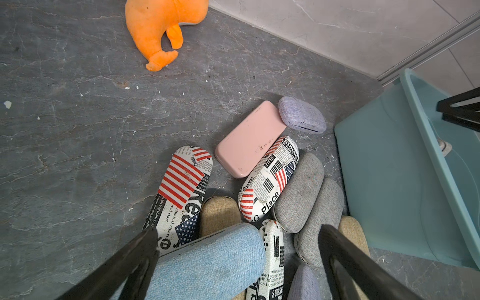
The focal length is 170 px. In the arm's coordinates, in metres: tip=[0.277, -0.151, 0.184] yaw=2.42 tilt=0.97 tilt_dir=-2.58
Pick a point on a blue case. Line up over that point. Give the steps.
Blue case: at (207, 264)
Where the gripper would land: (194, 233)
Offset right in the image ≈ 0.008 m
Offset up in the image ≈ -0.027 m
Image right, in the arm's axes = (cos(yaw), sin(yaw)) = (cos(2.42), sin(2.42)) = (-0.751, 0.661)
Image up, in the arm's axes = (-sin(yaw), cos(yaw)) = (-0.661, -0.751)
Move = offset right × image right + offset up × image up = 0.008 × (-0.751, 0.661) + (-0.027) × (-0.661, -0.751) = (0.012, 0.026) m
Target = tip + move = (0.277, -0.151) + (0.012, 0.026) = (0.289, -0.125) m
Distance to move = √(0.012² + 0.026²) = 0.029 m
Lined up before moving (within 0.02 m)? 0.029 ≥ 0.02, so no
